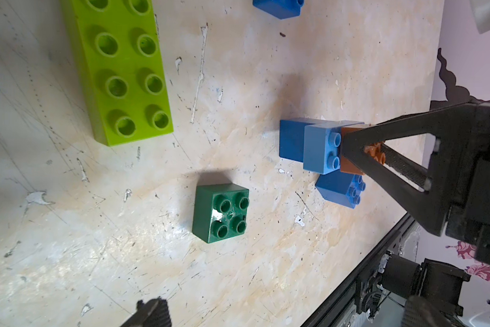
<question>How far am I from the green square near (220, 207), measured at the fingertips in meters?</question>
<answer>0.092</answer>
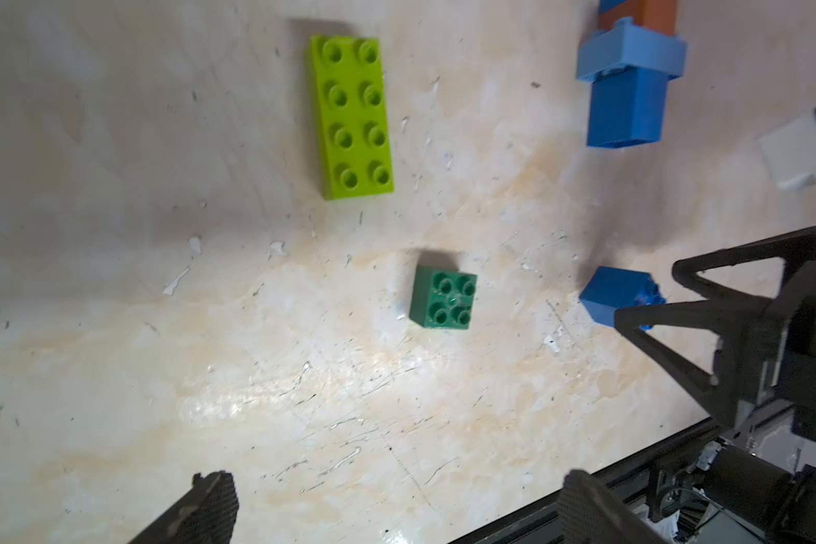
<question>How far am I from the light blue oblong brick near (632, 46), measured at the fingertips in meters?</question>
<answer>0.262</answer>
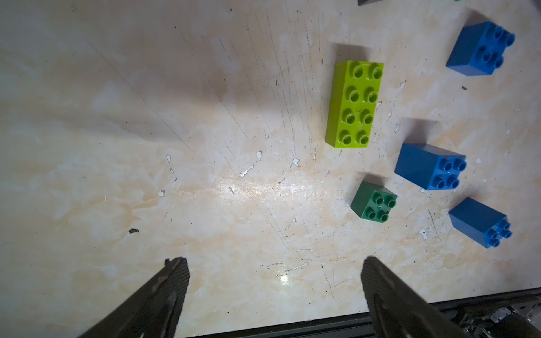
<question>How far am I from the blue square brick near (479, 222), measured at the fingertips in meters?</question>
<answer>0.274</answer>
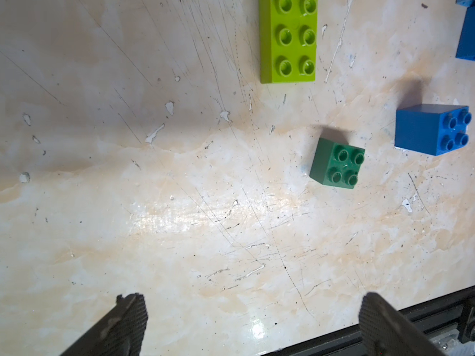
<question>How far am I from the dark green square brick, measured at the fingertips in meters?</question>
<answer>0.126</answer>
